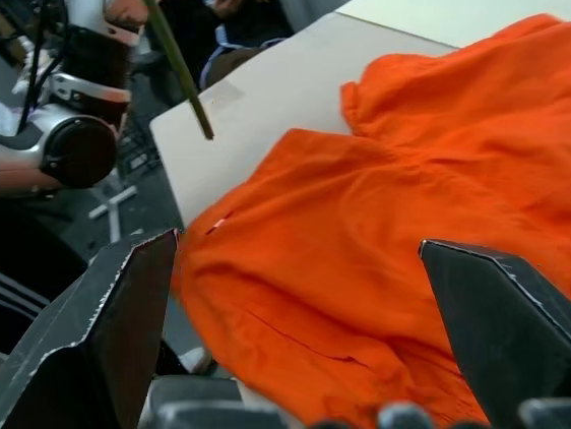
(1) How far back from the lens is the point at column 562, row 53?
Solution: approx. 34.8 cm
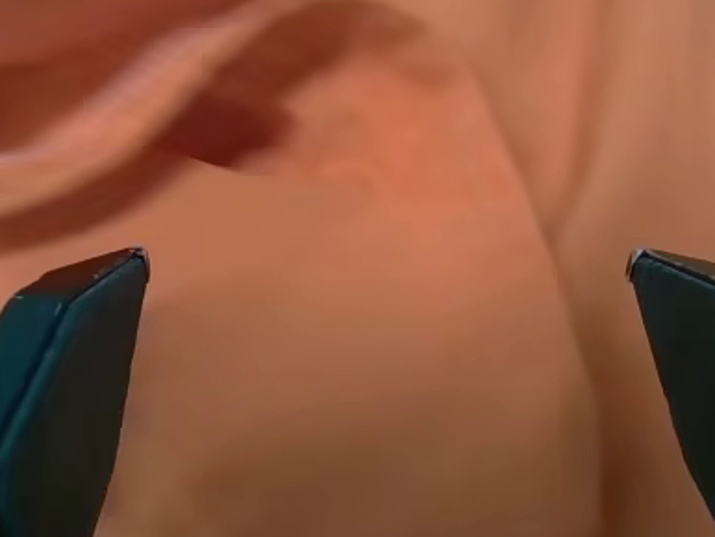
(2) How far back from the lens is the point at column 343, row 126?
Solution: approx. 14.0 cm
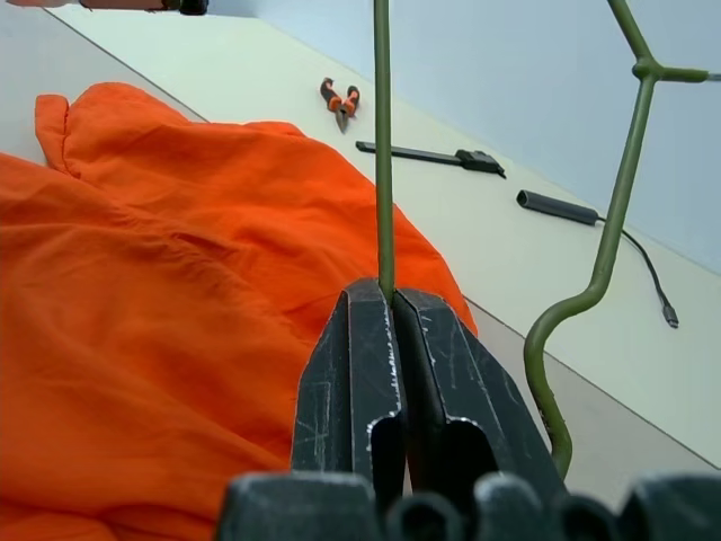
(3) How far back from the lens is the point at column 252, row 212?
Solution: approx. 31.6 cm
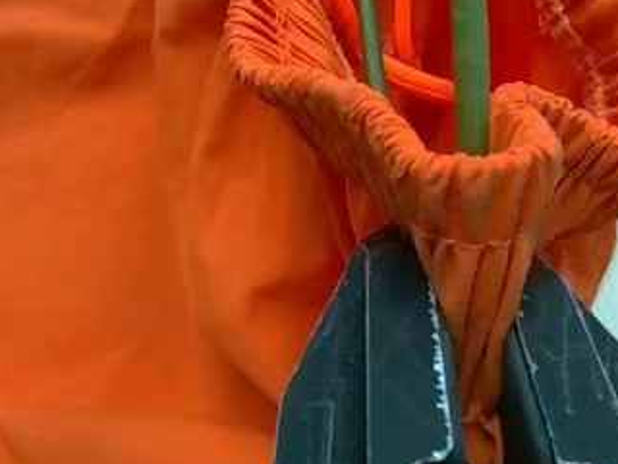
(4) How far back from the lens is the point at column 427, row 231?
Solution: approx. 7.3 cm
